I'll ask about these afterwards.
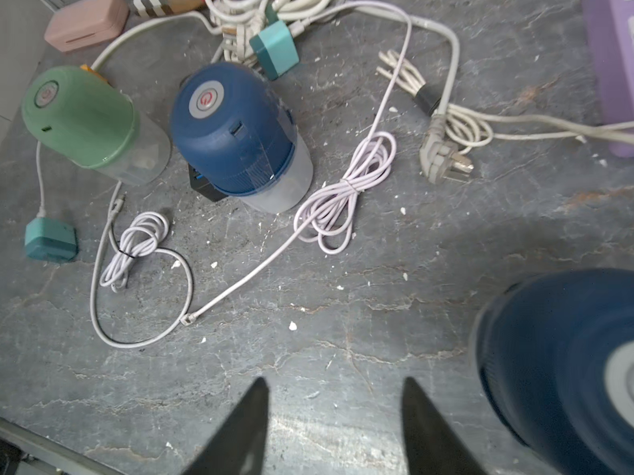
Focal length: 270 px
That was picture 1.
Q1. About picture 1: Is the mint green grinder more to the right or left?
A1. left

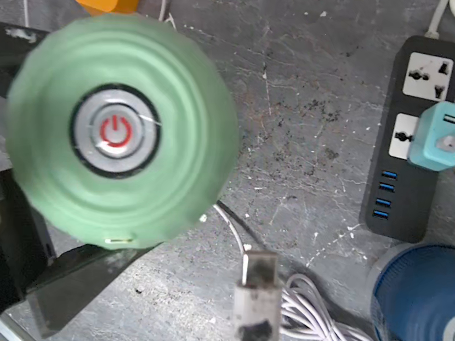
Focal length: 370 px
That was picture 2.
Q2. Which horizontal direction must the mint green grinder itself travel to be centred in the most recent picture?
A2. right

